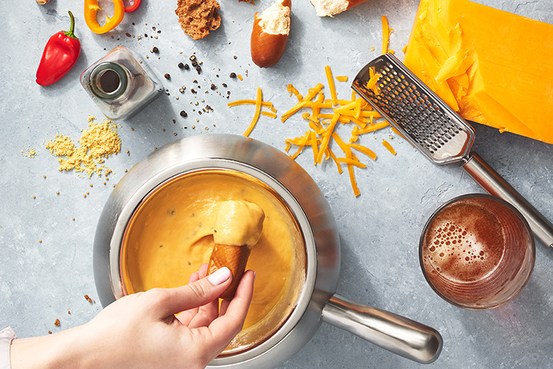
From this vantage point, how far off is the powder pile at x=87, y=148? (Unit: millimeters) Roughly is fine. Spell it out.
four hundred three millimetres
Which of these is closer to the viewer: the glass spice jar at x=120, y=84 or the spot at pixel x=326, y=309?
the spot at pixel x=326, y=309
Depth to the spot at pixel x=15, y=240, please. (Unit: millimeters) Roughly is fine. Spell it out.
four hundred ten millimetres
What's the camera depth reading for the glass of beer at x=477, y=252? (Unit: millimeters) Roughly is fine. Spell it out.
three hundred seventy-one millimetres
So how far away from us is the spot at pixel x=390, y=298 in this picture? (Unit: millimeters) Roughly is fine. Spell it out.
three hundred ninety-three millimetres
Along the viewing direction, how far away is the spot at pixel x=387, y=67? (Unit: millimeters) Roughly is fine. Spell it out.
three hundred sixty-four millimetres
